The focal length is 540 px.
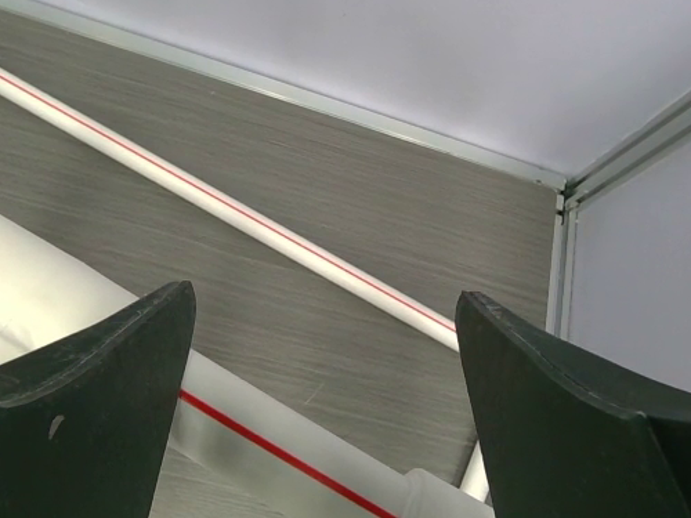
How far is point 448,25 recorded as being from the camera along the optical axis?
0.524m

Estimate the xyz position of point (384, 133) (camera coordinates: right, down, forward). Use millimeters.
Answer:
(47, -153, 652)

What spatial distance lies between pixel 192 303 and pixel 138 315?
37 mm

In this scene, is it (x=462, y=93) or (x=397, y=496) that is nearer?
(x=397, y=496)

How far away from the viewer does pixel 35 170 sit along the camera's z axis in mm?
541

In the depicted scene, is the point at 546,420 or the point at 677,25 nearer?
the point at 546,420

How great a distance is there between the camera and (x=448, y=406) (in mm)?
564

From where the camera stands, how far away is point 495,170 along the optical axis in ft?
2.206

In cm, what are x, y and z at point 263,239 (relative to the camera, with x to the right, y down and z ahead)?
(-8.6, -2.0, 56.1)

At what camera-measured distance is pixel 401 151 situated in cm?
64.9

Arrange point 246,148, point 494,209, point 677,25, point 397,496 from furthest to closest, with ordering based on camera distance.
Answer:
point 494,209
point 246,148
point 677,25
point 397,496

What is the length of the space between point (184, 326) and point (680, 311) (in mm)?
497

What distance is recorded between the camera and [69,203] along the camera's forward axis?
0.540m

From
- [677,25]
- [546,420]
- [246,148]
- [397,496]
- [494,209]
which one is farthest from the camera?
[494,209]

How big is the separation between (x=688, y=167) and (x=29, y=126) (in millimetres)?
679

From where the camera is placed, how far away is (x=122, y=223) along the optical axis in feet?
1.789

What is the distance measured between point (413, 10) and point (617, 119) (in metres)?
0.260

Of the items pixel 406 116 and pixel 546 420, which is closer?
pixel 546 420

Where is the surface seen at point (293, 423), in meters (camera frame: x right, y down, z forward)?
(-0.014, 0.044, 0.148)

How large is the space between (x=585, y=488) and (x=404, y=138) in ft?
1.997

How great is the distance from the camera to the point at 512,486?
10.7 centimetres

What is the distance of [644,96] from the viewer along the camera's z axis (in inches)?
21.75

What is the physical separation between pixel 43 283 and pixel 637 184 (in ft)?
2.074
